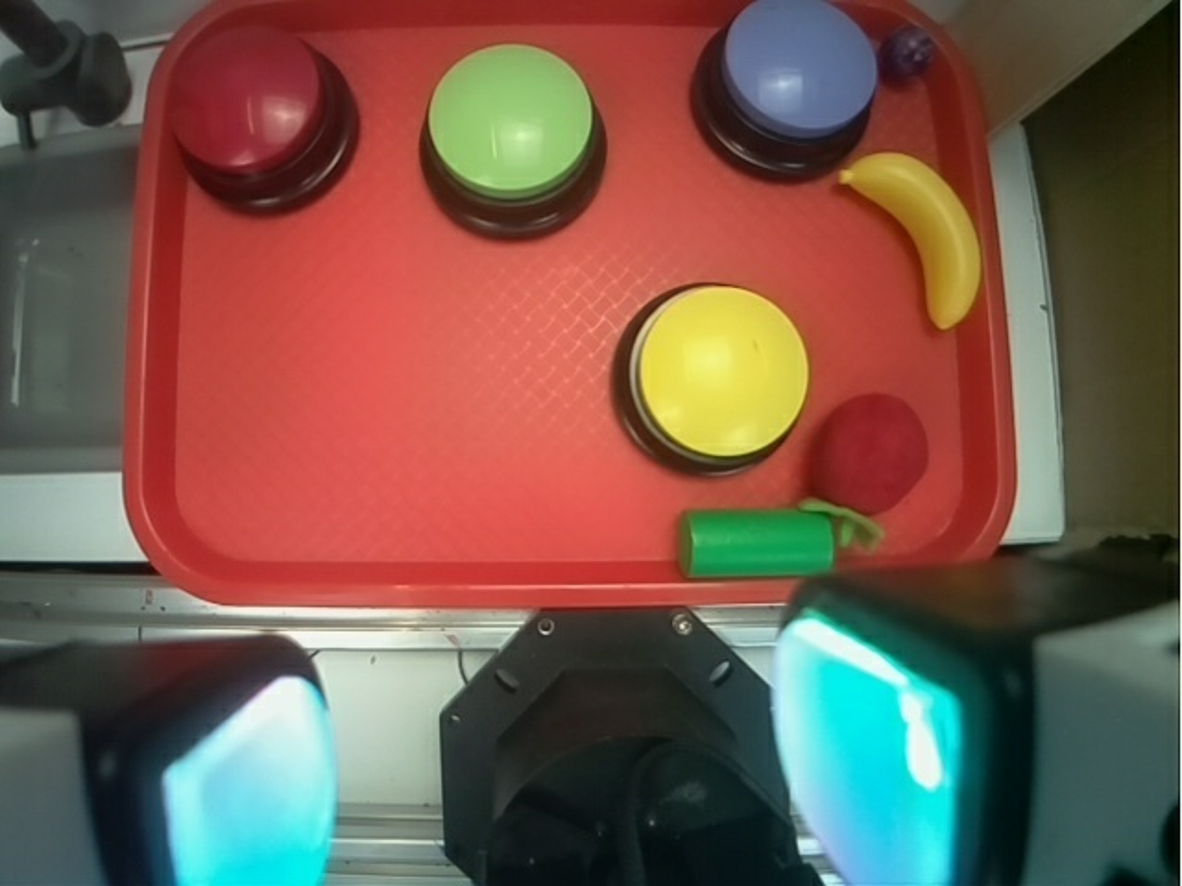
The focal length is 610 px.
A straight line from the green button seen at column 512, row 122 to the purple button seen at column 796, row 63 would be 12.7cm long.
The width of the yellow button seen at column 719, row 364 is 7.2cm.
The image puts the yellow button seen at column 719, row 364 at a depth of 24.4cm.
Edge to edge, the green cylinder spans 2.7cm.
